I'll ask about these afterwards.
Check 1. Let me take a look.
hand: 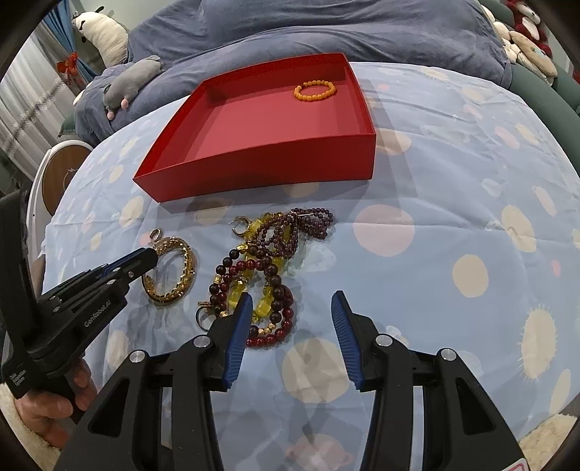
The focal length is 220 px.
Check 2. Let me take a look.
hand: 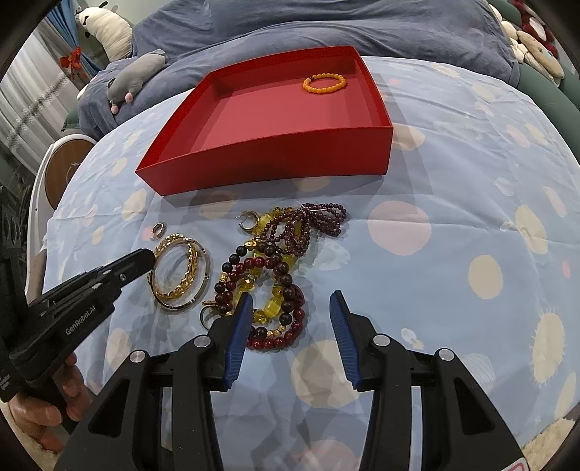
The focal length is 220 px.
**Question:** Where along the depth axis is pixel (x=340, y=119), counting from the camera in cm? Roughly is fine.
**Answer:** 22 centimetres

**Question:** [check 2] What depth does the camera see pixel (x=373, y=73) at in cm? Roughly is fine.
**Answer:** 26 centimetres

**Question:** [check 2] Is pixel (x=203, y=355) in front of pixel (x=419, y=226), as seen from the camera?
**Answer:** yes

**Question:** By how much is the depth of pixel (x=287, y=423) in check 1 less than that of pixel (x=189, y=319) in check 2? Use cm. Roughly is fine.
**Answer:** 4 centimetres

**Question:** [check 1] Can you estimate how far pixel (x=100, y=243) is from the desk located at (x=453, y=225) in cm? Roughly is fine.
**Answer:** 42 centimetres

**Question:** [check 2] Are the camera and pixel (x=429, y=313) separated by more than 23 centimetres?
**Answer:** no

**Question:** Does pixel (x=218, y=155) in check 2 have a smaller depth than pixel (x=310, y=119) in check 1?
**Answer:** yes

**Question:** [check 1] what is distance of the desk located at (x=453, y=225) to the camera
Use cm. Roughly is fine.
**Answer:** 15 centimetres

